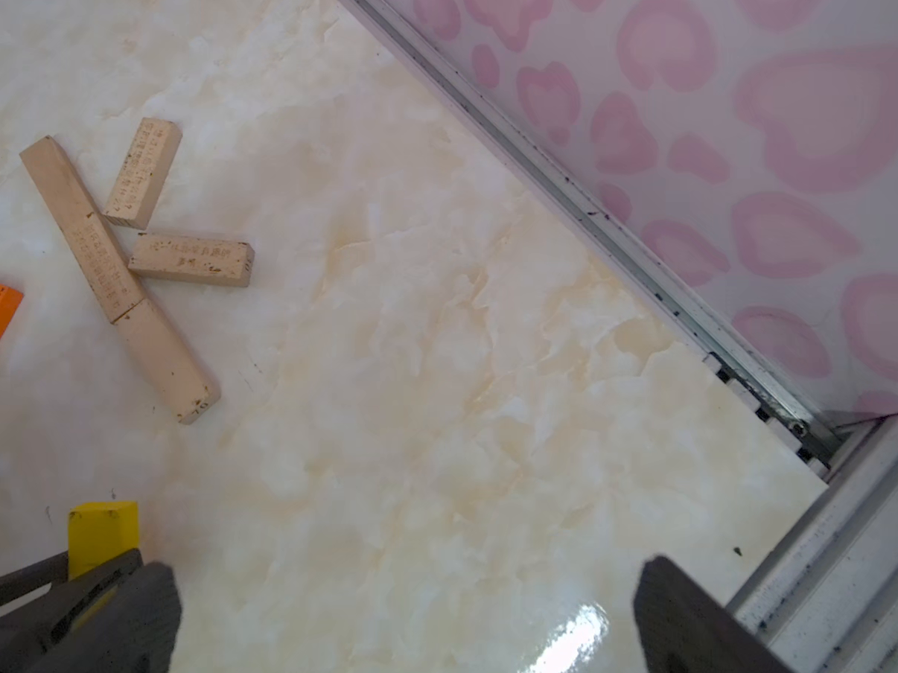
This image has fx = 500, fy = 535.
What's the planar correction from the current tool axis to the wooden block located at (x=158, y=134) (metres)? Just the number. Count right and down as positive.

-0.173, -0.030

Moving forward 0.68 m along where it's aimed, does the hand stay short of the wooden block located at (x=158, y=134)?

Nope.

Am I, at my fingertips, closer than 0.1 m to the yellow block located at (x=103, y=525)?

Nope.

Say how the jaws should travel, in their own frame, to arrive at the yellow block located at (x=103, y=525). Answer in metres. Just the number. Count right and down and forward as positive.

-0.149, 0.116, 0.114

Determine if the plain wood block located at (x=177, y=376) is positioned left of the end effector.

Yep.

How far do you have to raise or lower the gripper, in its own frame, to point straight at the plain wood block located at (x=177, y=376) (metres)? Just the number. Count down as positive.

0.082

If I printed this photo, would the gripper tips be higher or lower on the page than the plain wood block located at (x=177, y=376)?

Lower.

